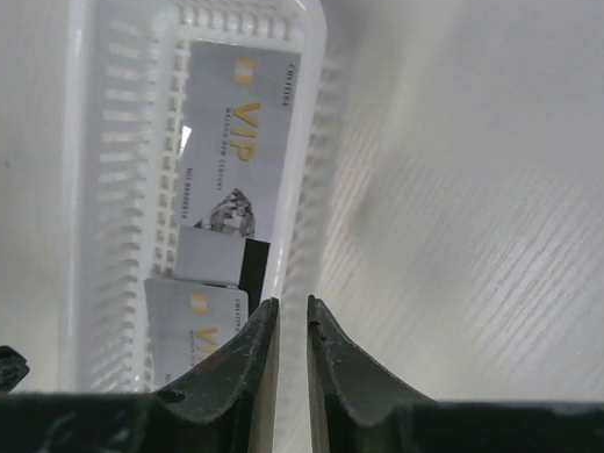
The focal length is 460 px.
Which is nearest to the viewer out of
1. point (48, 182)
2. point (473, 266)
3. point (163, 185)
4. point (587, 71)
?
point (587, 71)

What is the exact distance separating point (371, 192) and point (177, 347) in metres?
0.135

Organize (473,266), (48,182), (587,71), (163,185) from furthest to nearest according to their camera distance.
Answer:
(48,182) → (163,185) → (473,266) → (587,71)

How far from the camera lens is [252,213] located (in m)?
0.217

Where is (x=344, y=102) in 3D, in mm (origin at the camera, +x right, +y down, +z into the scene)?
(18, -53, 199)

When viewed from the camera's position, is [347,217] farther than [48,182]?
No

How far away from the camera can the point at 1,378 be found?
206mm

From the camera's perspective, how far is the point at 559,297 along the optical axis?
0.194 m

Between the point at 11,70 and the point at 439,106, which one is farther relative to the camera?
the point at 11,70

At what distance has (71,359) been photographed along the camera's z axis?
0.269 meters

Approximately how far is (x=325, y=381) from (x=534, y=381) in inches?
6.50

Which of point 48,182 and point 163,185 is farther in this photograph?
point 48,182

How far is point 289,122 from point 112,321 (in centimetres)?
15.2

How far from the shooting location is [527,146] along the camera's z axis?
0.611 feet

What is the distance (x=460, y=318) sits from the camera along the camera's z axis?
0.208 meters

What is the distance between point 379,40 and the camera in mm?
192

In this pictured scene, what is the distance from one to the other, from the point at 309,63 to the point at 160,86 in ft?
0.250

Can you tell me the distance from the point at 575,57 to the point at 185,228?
0.184 m

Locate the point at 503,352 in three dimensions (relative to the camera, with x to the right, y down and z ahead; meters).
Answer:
(0.093, 0.058, 0.205)

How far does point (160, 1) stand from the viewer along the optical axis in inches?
8.42

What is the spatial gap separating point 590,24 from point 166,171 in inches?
7.54

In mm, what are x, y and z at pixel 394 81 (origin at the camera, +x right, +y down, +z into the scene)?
(39, -61, 194)

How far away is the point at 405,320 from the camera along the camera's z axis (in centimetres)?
21.5
